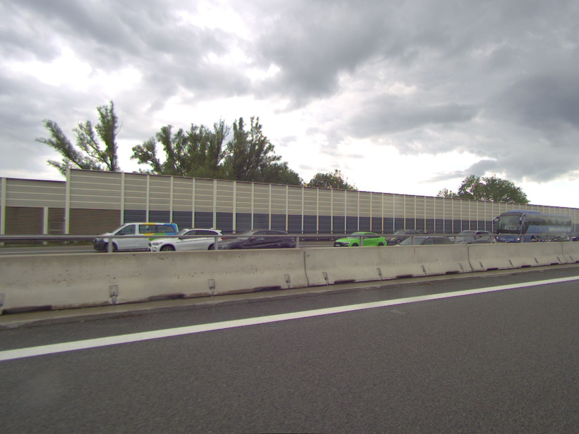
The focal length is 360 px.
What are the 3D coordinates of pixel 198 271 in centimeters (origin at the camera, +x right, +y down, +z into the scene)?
(-172, 98, 670)

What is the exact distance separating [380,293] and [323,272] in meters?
1.47

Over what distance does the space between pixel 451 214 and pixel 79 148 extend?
50.9 meters

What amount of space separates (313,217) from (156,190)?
16.9m

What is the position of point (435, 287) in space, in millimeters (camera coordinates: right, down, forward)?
(3218, 1501, 7874)

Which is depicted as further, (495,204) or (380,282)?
(495,204)

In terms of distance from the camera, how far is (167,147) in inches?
2386

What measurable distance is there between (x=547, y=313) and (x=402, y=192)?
43.0 m

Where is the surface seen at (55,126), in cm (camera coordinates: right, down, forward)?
(-2724, -1009, 4155)

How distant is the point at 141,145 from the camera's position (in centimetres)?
5979

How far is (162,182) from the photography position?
31748mm

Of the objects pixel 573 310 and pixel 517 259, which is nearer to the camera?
pixel 573 310

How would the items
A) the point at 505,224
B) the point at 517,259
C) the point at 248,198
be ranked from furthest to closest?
the point at 505,224 > the point at 248,198 > the point at 517,259

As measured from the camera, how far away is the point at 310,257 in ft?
26.5

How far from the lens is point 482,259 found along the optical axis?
37.3 feet

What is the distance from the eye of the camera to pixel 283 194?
38.1 meters

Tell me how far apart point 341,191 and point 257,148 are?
19598mm

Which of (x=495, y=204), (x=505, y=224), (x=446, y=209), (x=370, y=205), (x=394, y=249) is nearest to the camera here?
(x=394, y=249)

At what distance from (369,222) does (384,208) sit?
3.21 meters

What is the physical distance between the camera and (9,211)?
26.2 meters

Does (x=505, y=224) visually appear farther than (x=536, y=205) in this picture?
No

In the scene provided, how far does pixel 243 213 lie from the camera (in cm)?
3568

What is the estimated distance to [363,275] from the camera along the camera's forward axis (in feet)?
28.4
